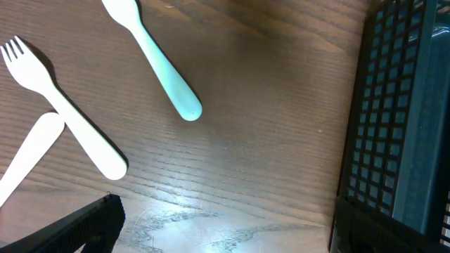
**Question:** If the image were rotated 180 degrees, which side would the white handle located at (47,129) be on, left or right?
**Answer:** Right.

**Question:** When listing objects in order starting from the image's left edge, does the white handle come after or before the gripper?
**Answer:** Before.

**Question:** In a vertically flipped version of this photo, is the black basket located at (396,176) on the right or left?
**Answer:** Right.

